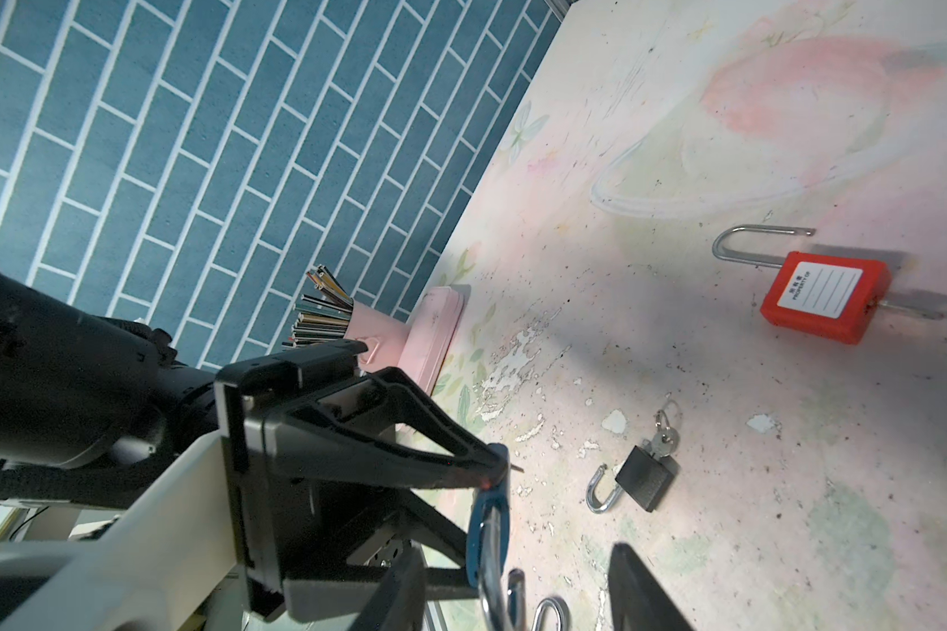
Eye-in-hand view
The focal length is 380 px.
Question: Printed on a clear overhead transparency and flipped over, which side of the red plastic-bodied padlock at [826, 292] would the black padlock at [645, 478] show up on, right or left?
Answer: right

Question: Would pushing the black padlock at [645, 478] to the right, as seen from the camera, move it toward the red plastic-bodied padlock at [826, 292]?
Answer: yes

